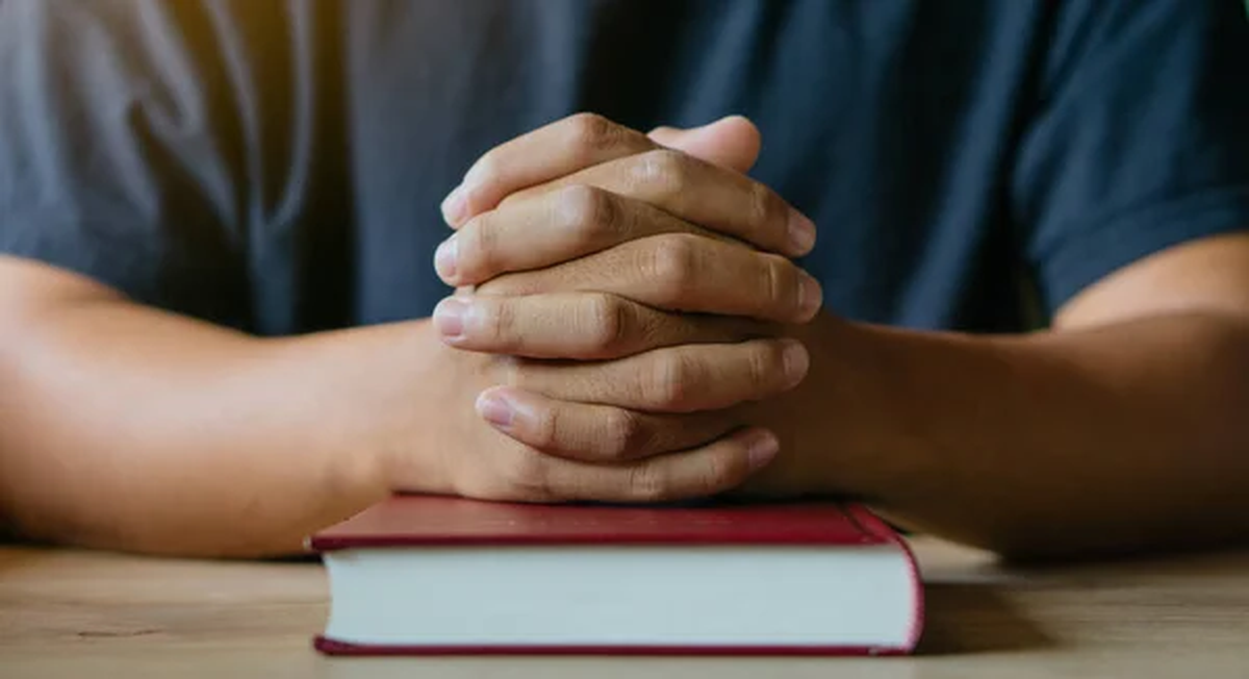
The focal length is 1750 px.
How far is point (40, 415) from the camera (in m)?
0.63
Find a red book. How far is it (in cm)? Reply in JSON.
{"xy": [617, 580], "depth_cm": 45.8}
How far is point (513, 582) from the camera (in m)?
0.46
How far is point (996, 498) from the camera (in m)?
0.59
